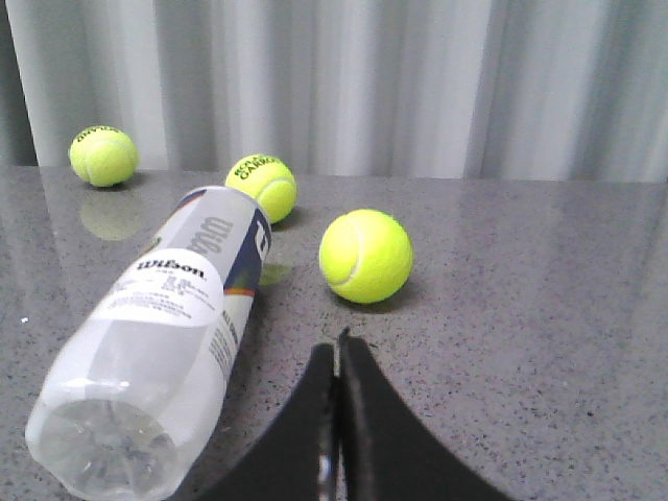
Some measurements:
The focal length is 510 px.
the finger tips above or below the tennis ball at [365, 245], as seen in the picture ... Below.
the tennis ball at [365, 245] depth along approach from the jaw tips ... 8.9 in.
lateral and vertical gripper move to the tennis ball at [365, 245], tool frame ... Right 0.7 in, then down 2.2 in.
